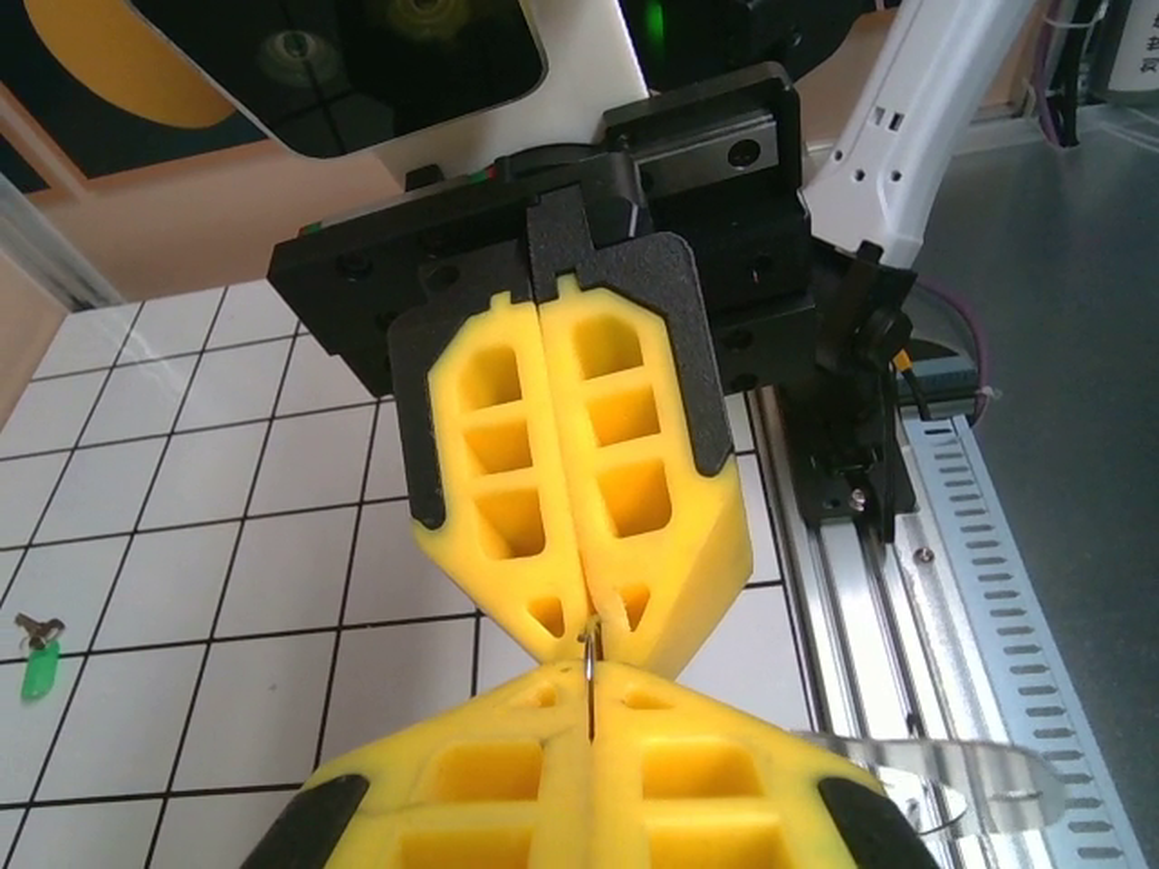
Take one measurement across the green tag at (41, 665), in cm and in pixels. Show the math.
True span ~ 3.9 cm
Edge pixels: (35, 699), (46, 644)
Span in pixels = sqrt((46 - 35)**2 + (699 - 644)**2) = 56 px
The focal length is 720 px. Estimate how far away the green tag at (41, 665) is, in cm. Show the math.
Depth = focal length * true span / span in pixels = 720 * 3.9 / 56 = 50.1 cm
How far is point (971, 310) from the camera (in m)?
0.54
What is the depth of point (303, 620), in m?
0.50
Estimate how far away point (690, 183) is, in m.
0.14
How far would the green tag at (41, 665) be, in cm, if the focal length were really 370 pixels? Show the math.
Depth = focal length * true span / span in pixels = 370 * 3.9 / 56 = 25.8 cm
